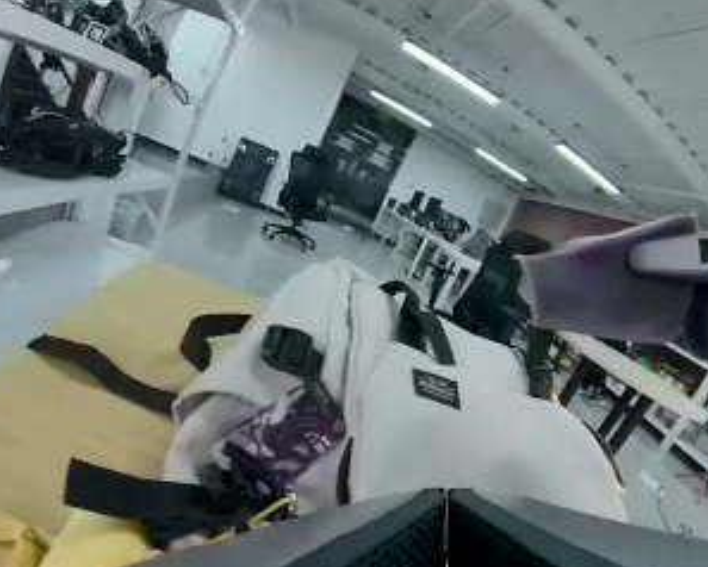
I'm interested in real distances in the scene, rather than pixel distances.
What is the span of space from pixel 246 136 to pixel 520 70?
3.671m

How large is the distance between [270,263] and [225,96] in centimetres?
307.5

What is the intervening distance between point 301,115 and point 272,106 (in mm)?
422

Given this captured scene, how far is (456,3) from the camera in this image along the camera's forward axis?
9.310 feet

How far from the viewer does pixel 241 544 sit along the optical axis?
0.236 ft

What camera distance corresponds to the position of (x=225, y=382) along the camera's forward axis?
231 mm

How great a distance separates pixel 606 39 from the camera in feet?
6.895

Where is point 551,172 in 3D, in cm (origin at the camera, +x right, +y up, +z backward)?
(283.3, 170.7, -469.8)

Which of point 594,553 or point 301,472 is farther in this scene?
point 301,472

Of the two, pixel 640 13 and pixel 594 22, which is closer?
pixel 640 13

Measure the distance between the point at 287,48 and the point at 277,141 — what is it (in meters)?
1.310

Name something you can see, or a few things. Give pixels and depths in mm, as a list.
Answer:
- backpack (470, 413): 267 mm

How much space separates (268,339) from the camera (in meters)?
0.250

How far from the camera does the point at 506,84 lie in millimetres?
3776

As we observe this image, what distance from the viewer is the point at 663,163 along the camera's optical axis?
9.898 ft

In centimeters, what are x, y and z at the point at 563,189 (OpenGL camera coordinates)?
(301.5, 146.2, -466.2)

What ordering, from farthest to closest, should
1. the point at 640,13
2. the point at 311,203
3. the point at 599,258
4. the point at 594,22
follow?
the point at 311,203
the point at 594,22
the point at 640,13
the point at 599,258

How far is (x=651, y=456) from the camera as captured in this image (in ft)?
7.904
